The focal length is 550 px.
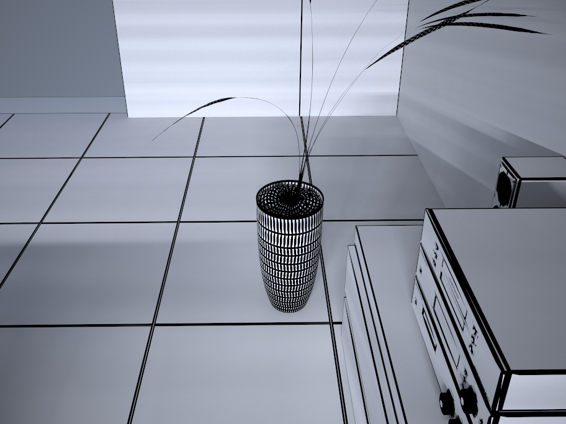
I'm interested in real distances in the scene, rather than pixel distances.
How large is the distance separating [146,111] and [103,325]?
1741 millimetres

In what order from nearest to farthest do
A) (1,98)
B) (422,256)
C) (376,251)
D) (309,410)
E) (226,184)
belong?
1. (422,256)
2. (376,251)
3. (309,410)
4. (226,184)
5. (1,98)

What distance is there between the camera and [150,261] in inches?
85.8

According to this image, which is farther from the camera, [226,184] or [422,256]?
[226,184]

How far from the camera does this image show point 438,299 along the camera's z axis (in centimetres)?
113

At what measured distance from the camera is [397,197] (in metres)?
2.59

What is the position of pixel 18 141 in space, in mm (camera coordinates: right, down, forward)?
(-1501, -401, 3051)

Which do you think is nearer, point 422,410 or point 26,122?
point 422,410

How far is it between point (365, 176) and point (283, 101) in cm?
84

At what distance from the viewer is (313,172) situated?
278cm

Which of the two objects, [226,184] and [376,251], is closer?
[376,251]

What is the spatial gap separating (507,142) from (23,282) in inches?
71.3

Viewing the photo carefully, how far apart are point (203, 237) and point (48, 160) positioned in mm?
1125

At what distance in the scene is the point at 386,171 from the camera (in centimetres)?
279

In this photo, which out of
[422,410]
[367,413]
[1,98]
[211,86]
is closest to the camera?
[422,410]

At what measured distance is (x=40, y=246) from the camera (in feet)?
7.40

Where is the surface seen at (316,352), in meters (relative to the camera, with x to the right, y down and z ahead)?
(0.11, 0.44, 1.82)

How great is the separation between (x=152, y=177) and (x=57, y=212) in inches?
18.9

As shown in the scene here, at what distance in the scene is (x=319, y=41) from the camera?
310cm

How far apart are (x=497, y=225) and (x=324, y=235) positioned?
4.01 ft

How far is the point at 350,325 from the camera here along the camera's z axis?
5.35 feet

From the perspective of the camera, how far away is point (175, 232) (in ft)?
7.71

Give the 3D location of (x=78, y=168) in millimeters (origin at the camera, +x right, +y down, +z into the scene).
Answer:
(-1056, -225, 2795)
